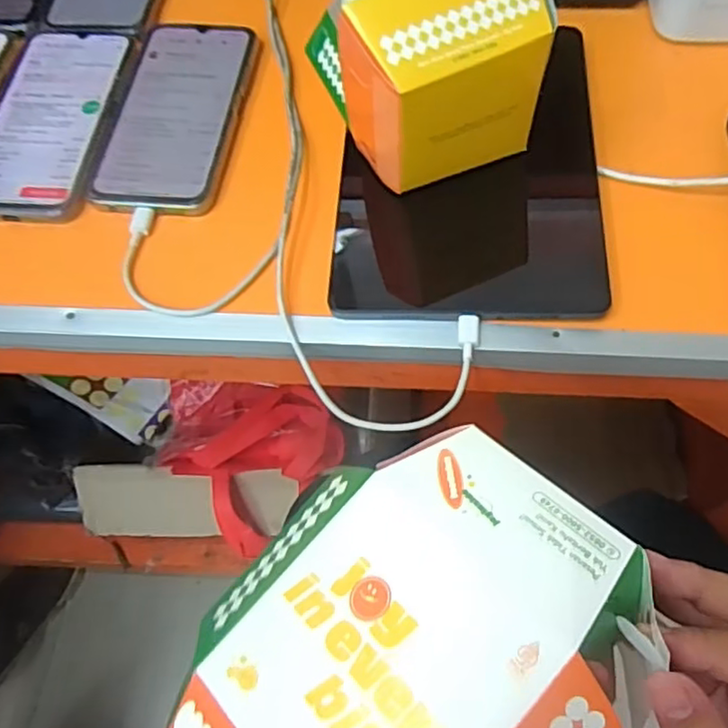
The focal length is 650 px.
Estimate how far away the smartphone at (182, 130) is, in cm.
44.4
